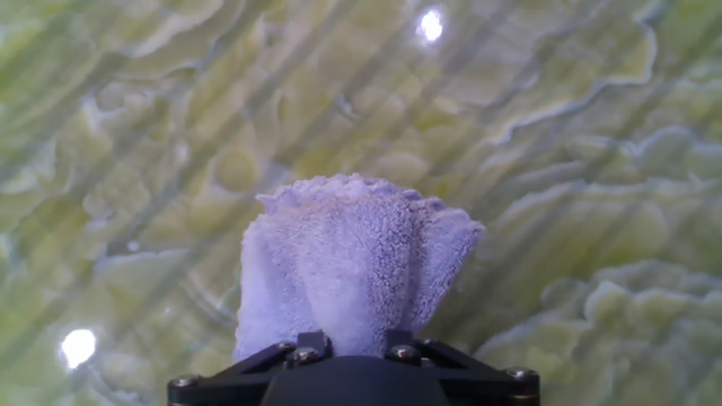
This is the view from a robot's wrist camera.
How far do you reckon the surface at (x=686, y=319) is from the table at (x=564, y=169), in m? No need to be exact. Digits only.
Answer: 0.14
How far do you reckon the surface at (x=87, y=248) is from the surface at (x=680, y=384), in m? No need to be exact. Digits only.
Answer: 0.42
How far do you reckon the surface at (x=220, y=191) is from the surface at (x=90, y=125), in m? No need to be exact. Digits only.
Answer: 0.09
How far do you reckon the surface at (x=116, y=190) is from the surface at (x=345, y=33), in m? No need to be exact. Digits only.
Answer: 0.18
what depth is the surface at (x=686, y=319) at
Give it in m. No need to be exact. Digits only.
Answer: 0.37
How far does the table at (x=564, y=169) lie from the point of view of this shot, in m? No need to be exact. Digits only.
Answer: 0.36
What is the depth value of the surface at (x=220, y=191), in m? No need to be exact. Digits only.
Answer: 0.33
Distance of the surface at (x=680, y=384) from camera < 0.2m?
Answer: no
